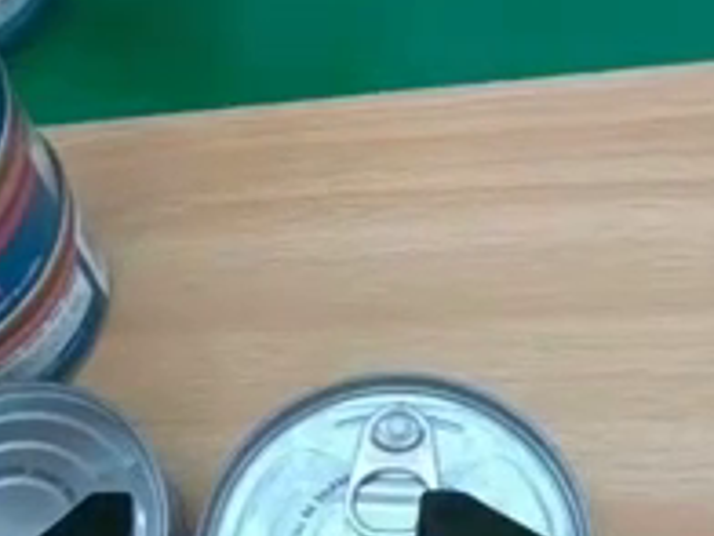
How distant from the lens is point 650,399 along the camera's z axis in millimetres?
300

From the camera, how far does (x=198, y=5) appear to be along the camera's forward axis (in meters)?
0.463

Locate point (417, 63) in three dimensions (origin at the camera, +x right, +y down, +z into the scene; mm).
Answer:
(19, -71, 429)

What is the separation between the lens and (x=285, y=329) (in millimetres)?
326

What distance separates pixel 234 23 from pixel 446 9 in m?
0.079

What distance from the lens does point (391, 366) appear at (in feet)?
1.035

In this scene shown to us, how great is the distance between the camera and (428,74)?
0.425 meters

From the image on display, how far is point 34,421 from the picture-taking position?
287 millimetres

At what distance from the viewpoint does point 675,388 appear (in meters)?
0.301

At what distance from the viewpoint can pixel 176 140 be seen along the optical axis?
1.215 ft

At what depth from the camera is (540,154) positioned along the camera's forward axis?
344 millimetres

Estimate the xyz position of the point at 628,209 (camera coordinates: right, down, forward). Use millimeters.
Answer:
(70, -15, 330)

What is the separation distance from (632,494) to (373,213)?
0.348 ft

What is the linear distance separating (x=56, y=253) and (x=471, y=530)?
0.219 m

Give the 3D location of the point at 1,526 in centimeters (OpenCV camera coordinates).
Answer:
(-8.7, 6.3, 27.7)

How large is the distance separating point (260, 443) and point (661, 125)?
147 millimetres
